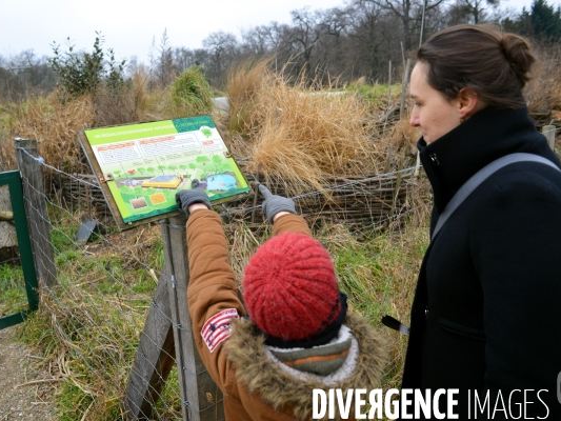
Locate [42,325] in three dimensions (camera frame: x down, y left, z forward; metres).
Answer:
(0.82, 1.70, 3.15)

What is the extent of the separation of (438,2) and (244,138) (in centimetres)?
2238

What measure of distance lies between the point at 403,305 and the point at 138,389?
5.47 feet

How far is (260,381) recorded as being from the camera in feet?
3.44

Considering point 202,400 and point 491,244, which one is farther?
point 202,400

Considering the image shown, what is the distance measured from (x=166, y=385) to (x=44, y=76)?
52.9 ft

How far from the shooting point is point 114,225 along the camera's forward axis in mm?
5440

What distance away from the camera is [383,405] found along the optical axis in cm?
255

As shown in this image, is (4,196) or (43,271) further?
(4,196)

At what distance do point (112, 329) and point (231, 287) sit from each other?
195cm

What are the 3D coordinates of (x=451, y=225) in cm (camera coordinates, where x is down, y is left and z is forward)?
(4, -46, 122)

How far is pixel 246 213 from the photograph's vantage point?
14.6 ft

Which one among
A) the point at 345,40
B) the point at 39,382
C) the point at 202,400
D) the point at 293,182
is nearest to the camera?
the point at 202,400

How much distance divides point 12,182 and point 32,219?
0.28m

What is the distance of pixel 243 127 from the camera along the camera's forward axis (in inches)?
245

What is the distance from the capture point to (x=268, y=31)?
25.3m

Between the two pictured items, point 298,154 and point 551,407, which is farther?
point 298,154

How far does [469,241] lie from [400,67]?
11945mm

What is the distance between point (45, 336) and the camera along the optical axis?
3.10 metres

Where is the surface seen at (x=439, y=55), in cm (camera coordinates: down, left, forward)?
(-43, -44, 123)

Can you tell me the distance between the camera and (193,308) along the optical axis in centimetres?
130

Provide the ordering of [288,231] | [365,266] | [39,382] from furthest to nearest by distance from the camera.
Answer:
1. [365,266]
2. [39,382]
3. [288,231]

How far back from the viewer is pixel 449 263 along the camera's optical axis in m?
1.20
